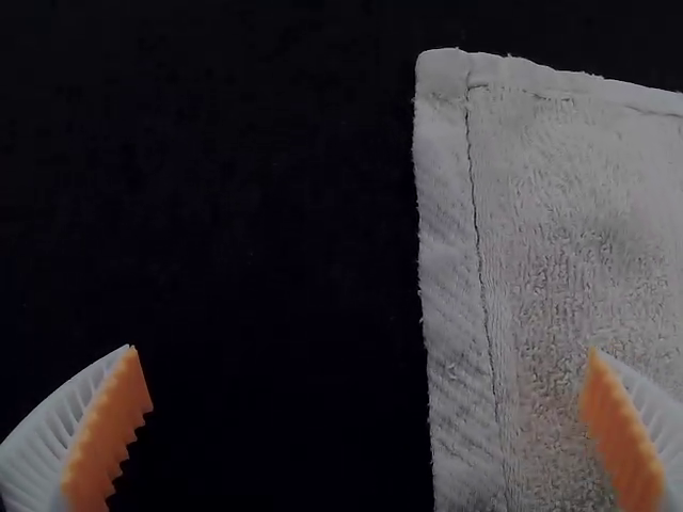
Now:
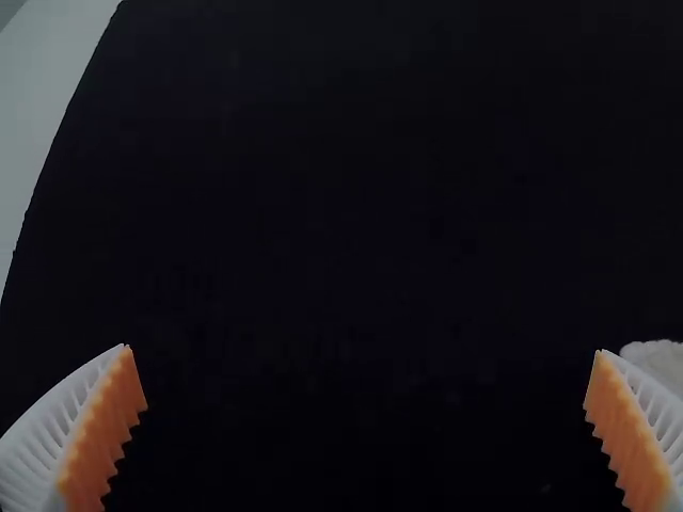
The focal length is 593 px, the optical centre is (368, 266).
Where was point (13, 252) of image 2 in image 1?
out of view
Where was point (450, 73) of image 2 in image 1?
out of view
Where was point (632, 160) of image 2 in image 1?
out of view
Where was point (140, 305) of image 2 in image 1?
out of view
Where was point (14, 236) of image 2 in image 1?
out of view
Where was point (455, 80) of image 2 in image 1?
out of view
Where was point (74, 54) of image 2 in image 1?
out of view
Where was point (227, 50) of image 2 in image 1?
out of view
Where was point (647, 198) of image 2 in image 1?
out of view
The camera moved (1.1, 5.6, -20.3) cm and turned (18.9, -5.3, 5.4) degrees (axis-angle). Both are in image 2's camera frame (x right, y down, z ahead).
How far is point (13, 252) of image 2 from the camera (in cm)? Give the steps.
Same point in image 1: out of view, so can't triangulate
Estimated depth ≈ 32.8 cm
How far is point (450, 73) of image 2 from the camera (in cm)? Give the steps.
Same point in image 1: out of view, so can't triangulate
Estimated depth ≈ 42.0 cm
